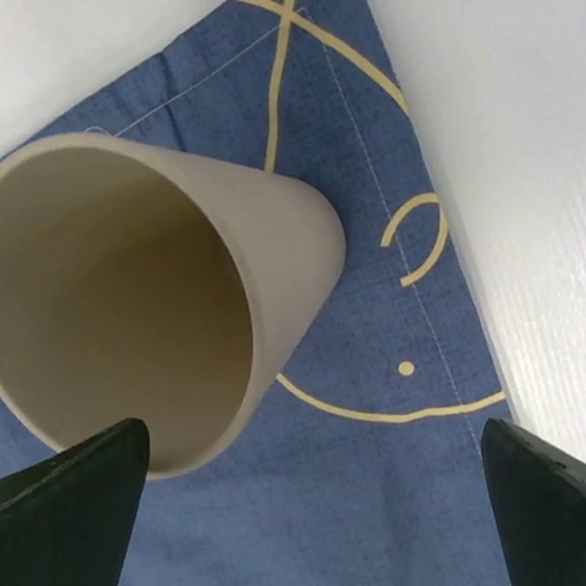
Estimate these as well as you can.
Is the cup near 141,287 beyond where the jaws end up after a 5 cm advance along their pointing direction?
Yes.
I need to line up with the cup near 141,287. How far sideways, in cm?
6.1 cm left.
